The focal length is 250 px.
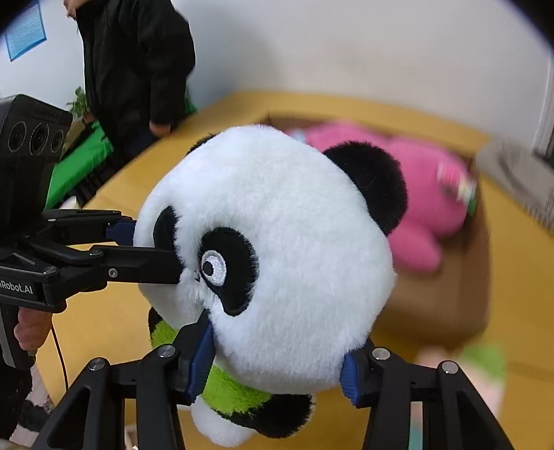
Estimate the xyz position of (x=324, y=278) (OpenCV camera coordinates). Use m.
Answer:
(0.017, 0.019, 0.086)

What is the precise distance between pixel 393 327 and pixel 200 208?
229mm

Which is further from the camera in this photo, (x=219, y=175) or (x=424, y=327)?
(x=424, y=327)

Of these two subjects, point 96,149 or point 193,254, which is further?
point 96,149

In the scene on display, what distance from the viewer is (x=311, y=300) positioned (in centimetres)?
8.5

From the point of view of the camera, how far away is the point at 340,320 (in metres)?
0.084

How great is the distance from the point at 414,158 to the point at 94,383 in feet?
1.277

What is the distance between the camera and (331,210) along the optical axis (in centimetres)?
9.2

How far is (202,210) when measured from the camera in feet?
0.325

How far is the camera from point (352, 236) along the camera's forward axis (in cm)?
9.0

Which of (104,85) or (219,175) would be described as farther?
(104,85)

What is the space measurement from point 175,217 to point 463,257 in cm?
36.7

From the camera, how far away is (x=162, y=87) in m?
0.587

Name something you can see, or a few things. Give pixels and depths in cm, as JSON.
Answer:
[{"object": "panda", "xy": [292, 242], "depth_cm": 8.9}, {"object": "black jacket", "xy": [132, 55], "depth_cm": 51.4}]

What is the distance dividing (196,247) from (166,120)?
0.722m

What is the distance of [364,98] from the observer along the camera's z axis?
2.571ft

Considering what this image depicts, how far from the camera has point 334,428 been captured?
0.178m

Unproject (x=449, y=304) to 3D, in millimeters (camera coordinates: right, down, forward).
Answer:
(219, 98, 242)
